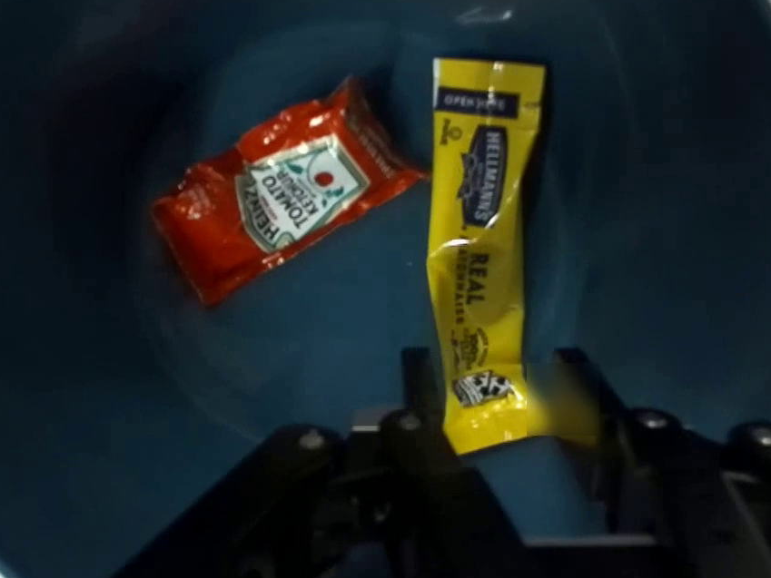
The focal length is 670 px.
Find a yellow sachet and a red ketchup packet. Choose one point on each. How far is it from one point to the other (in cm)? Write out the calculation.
Yellow sachet: at (479, 245), depth: about 17.9 cm
Red ketchup packet: at (285, 191), depth: about 16.9 cm
Gap in the image plane: about 5.2 cm
Depth gap = 17.9 - 16.9 = 1.0 cm
Straight-line distance = sqrt(gap in the image plane^2 + depth gap^2) = sqrt(5.2^2 + 1.0^2) = 5.3 cm
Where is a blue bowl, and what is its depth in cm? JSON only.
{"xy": [681, 200], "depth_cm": 16.0}
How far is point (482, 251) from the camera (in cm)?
17.9
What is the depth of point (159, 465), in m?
0.17
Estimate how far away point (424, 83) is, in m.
0.17
